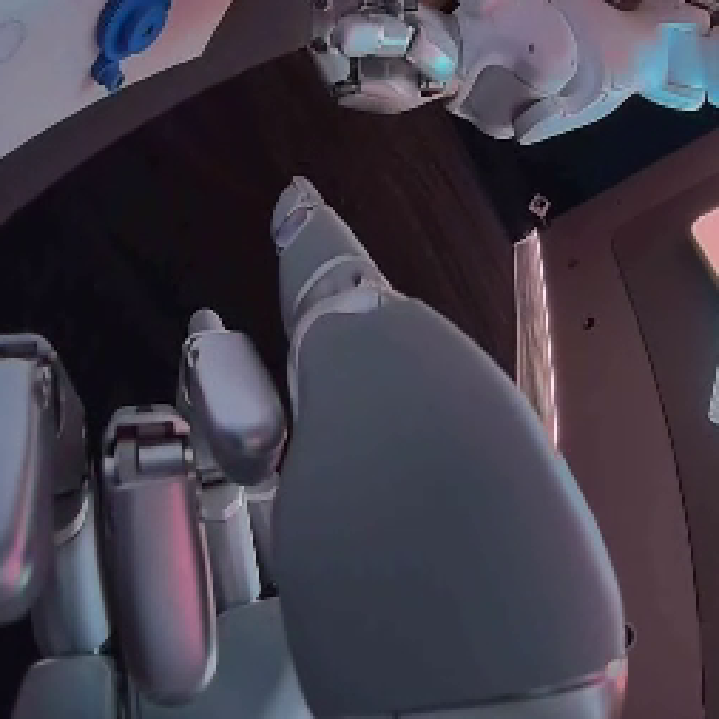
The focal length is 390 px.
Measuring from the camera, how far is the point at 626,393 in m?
1.559

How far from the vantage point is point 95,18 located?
0.562ft

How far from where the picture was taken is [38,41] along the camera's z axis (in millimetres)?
140

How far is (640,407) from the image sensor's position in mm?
1472

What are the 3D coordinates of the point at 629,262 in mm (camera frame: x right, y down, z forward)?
(1627, -464, 1961)

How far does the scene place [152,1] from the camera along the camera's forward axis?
190 mm

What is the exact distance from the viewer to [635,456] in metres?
1.373

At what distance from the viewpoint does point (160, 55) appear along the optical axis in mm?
283

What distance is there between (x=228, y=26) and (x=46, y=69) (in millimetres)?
272

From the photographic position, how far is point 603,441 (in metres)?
1.498

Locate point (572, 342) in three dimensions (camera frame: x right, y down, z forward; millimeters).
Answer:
(1170, -78, 1923)

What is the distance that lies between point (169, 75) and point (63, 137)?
14.2 centimetres

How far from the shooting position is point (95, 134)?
11.61 inches

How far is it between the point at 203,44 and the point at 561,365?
78.83 inches

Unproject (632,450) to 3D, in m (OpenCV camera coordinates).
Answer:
(1.176, 0.302, 1.395)

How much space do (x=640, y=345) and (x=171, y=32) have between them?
2.102 meters

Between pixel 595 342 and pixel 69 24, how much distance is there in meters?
2.200
